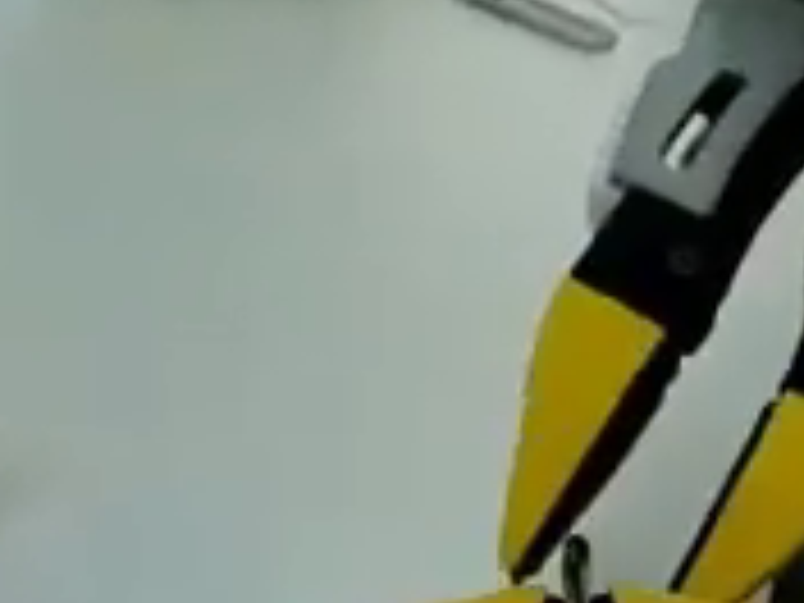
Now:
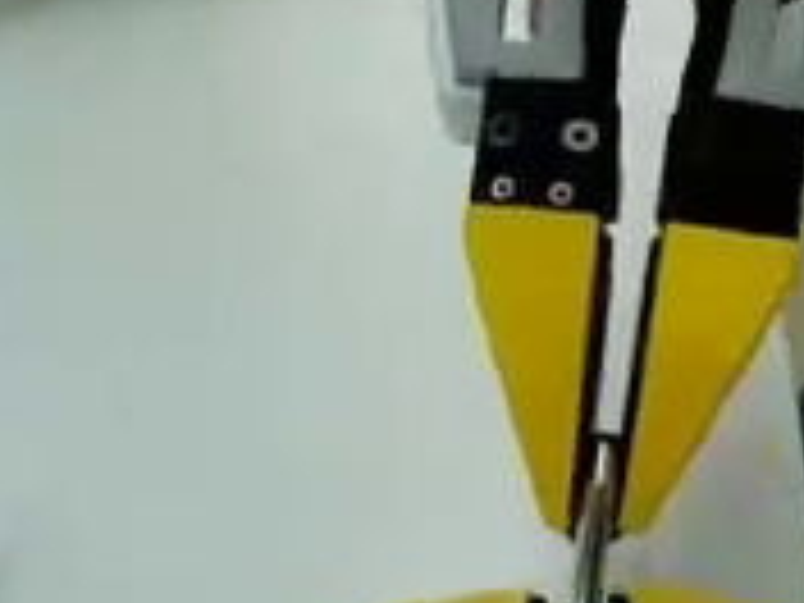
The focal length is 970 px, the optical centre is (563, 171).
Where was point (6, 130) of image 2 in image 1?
[106, 64]
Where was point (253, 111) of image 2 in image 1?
[346, 118]
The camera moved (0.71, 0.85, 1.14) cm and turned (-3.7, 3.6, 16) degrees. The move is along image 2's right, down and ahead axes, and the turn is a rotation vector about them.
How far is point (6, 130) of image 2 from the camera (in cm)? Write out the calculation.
In image 1: (106, 64)
Lens distortion: too large to triangulate
Depth by eye ~ 47.1 cm
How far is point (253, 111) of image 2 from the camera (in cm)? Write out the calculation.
In image 1: (346, 118)
Lens distortion: too large to triangulate
Depth by eye ~ 51.4 cm
